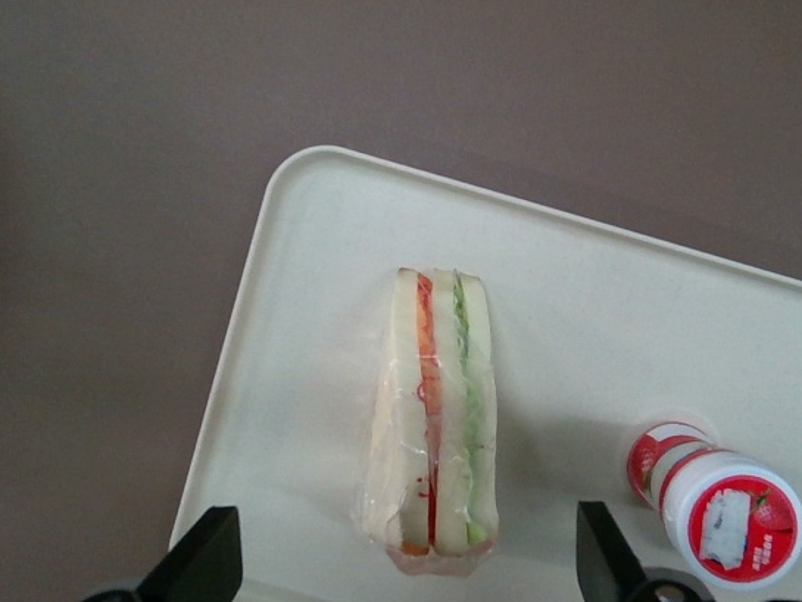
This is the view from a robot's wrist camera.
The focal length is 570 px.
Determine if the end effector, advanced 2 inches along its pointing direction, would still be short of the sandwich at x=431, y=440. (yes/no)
yes
